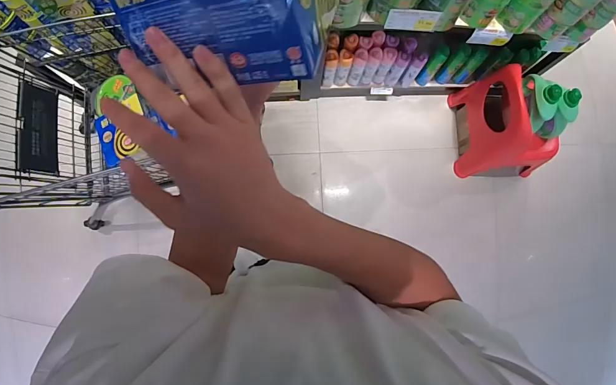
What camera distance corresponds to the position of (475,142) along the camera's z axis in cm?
137.0

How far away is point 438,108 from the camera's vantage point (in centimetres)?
163.9

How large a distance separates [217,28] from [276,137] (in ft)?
4.229

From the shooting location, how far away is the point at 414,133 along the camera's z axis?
159.7 cm

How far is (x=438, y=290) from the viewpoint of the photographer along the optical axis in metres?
0.393

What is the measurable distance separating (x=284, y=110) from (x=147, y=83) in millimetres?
1337

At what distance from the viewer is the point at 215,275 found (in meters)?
0.405

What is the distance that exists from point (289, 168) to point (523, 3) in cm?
104.4

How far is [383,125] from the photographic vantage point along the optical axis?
1.606 metres

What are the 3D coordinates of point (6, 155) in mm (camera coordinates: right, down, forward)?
(-771, -78, 756)

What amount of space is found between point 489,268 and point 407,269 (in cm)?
141.8

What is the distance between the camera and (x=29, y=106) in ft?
2.743

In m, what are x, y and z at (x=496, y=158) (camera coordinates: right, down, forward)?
(0.736, -0.120, 1.361)

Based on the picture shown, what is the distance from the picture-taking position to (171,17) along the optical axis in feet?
0.741

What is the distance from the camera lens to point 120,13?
22.5 cm

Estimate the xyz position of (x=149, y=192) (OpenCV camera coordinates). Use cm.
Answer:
(-11.4, 0.1, 26.0)

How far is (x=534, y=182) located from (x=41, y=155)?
1.931 m
